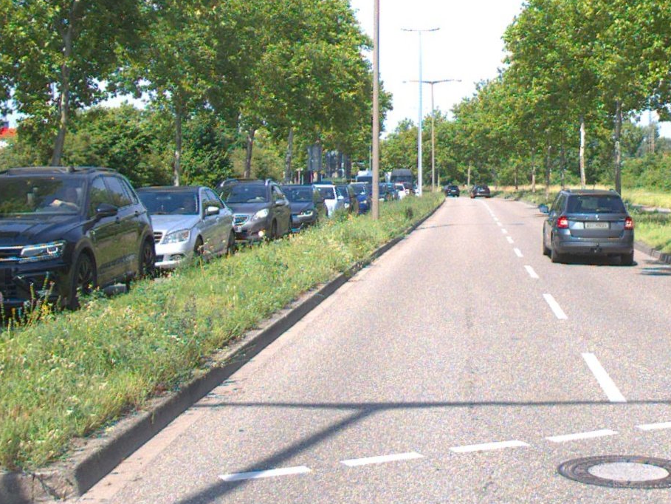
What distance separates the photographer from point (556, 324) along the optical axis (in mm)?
12495

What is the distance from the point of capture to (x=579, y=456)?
6.60 m

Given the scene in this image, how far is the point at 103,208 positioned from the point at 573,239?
35.9ft

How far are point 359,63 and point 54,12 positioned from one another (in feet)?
143

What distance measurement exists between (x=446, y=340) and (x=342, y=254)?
7399mm

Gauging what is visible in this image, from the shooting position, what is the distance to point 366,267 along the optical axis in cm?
2022

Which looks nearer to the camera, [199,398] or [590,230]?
[199,398]

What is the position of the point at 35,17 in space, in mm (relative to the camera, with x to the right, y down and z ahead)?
(-7702, -5776, 31557)

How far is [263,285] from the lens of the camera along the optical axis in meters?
13.4

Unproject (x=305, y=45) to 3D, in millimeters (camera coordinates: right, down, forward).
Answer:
(-1599, -10320, 62596)

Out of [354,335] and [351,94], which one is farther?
[351,94]

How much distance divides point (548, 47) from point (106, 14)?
19985mm

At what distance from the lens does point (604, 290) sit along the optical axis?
16.9m

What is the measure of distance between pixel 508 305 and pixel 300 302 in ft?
8.81

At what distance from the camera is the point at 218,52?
48742 mm

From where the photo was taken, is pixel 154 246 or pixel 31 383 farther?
pixel 154 246

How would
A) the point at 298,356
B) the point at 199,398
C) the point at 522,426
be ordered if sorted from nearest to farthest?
the point at 522,426, the point at 199,398, the point at 298,356

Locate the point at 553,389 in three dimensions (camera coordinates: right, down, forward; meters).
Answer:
(1.58, 0.96, 8.64)

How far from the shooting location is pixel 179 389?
7945 millimetres

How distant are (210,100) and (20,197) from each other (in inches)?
1482

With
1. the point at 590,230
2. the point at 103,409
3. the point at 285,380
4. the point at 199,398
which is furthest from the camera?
the point at 590,230

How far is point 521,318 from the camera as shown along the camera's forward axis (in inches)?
519

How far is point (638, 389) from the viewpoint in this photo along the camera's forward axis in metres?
8.55
